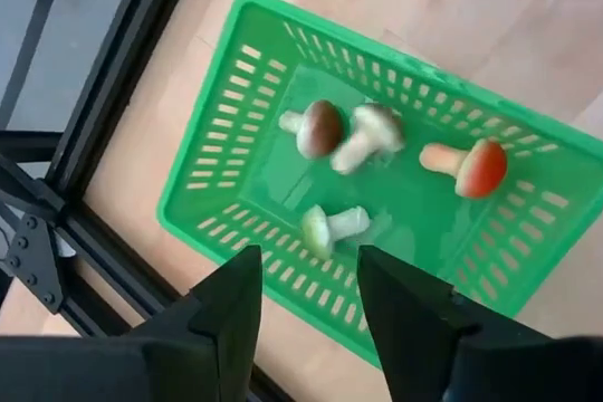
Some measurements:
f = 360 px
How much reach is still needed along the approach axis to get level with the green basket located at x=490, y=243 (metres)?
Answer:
approx. 0.052 metres
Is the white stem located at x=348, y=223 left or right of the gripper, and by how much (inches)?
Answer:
right 1.0 inches
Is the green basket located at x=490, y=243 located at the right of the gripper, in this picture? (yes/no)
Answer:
yes
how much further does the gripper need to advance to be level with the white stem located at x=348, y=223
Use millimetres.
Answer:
approx. 75 millimetres
